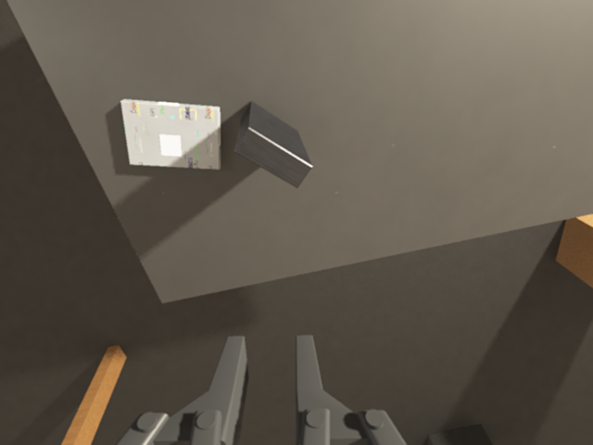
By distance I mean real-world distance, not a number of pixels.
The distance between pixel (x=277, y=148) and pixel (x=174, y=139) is 175mm.
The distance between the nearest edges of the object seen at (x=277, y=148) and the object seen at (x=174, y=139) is 26mm.
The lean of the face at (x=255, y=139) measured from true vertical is 89°.
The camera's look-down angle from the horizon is 60°.
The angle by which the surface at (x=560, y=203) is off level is 0°.
